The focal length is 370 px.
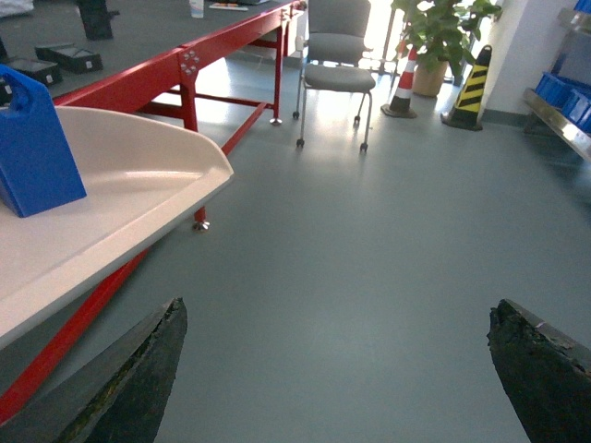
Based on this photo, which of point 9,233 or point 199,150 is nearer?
point 9,233

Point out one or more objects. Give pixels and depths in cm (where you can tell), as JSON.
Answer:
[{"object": "tray", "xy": [121, 185], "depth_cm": 29.1}, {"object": "red-framed table", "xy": [186, 75], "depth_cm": 127.6}, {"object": "potted plant", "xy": [439, 38]}, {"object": "grey chair", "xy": [337, 55]}, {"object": "striped bollard", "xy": [471, 88]}]

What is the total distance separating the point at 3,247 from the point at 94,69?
924mm

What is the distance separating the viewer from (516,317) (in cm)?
8.9

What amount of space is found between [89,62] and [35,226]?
0.89 m

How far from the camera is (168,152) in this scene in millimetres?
298

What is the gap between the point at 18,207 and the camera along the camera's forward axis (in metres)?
0.25

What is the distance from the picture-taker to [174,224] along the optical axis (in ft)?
0.81

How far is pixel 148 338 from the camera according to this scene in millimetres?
81

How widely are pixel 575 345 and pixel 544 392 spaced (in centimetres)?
1.5

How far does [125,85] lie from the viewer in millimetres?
969

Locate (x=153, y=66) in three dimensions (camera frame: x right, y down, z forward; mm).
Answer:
(-437, -478, 1076)

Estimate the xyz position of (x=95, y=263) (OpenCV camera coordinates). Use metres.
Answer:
(-0.113, 0.019, 0.199)

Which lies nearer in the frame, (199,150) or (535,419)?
(535,419)

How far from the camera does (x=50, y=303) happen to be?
174 mm

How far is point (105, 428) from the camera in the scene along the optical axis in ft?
0.21

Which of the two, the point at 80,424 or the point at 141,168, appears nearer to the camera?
the point at 80,424

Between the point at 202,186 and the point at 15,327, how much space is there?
5.56 inches
